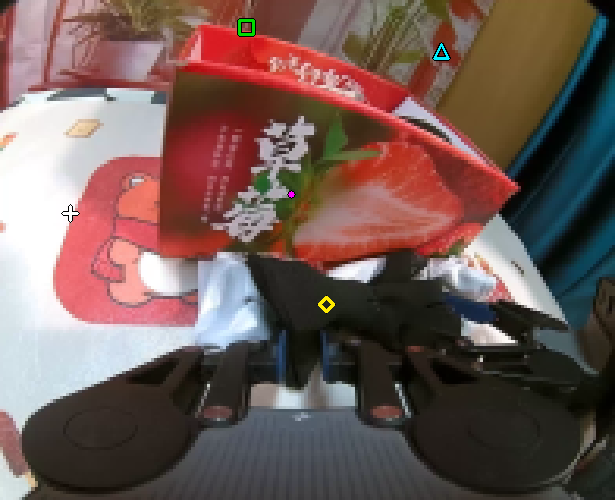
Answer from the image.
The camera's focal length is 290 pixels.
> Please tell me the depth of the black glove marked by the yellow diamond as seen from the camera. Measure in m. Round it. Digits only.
0.14
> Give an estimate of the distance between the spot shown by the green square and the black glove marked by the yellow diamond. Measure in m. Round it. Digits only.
0.55
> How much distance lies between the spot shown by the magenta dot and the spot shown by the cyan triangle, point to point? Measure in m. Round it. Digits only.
0.68
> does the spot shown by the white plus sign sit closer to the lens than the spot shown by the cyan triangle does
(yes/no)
yes
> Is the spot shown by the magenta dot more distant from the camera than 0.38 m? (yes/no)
no
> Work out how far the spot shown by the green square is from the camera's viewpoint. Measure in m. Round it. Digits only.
0.41
